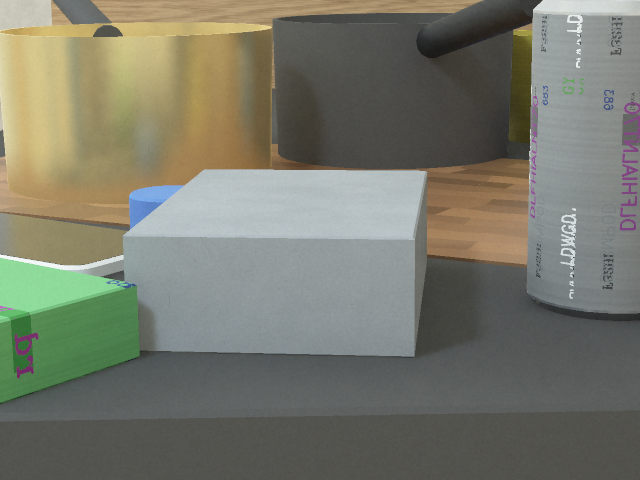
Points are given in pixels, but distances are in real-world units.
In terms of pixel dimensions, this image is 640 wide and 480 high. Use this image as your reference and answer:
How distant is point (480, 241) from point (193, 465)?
272 millimetres

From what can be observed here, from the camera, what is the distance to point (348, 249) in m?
0.466

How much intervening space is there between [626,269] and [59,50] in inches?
14.89

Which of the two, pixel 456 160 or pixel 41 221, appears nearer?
pixel 41 221

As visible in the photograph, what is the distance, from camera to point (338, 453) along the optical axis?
422 millimetres

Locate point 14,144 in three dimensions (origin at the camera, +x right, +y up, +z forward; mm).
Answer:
(-182, 57, 795)

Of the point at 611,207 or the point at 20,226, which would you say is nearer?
the point at 611,207

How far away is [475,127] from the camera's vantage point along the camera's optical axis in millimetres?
894

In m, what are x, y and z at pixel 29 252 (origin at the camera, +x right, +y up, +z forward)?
(-0.133, -0.006, 0.611)

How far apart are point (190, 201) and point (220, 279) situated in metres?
0.071

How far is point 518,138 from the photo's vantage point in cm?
101.2

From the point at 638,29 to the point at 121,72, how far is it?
13.61 inches

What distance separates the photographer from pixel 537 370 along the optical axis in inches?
17.98

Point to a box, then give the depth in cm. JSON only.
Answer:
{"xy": [283, 264], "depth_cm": 46.9}

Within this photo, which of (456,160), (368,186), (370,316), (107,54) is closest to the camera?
(370,316)

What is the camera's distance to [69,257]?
23.60 inches

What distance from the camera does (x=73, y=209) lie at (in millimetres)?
751

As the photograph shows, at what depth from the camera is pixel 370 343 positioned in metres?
0.472
